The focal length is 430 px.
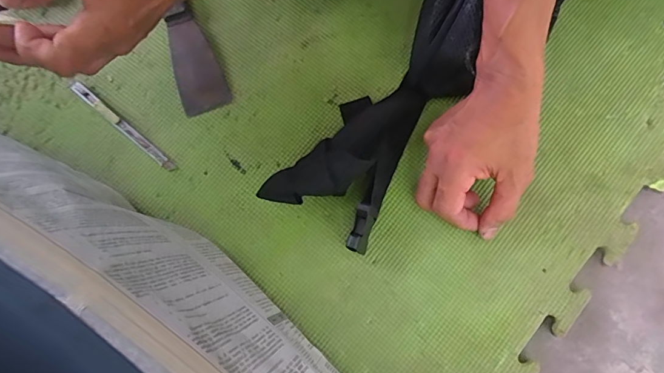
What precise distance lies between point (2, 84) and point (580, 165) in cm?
59.1

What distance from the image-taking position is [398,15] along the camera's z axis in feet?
1.480

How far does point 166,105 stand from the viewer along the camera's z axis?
46.1 centimetres

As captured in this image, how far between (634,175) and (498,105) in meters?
0.173

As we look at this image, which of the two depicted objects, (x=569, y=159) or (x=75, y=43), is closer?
(x=75, y=43)

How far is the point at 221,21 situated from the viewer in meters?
0.470

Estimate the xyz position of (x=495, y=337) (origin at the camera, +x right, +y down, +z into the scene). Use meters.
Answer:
(0.146, 0.134, 0.365)

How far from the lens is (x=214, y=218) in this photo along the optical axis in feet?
1.396

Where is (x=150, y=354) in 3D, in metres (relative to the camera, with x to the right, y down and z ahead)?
(-0.089, 0.084, 0.222)

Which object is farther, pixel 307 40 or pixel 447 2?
pixel 307 40

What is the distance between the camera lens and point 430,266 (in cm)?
38.8

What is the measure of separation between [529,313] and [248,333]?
0.243m

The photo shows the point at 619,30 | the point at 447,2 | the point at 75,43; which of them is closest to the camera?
the point at 75,43

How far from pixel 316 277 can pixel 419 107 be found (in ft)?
0.621

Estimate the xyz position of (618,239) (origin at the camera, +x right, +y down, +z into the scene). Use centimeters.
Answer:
(26.6, 4.9, 37.3)

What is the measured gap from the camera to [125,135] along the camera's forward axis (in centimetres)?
45.2

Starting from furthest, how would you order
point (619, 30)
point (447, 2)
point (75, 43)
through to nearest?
point (619, 30) → point (447, 2) → point (75, 43)

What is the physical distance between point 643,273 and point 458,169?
227mm

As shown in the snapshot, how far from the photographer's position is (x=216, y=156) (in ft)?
1.442

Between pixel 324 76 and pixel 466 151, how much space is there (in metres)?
0.180

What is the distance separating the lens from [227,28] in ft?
1.534

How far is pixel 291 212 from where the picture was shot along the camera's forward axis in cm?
41.6
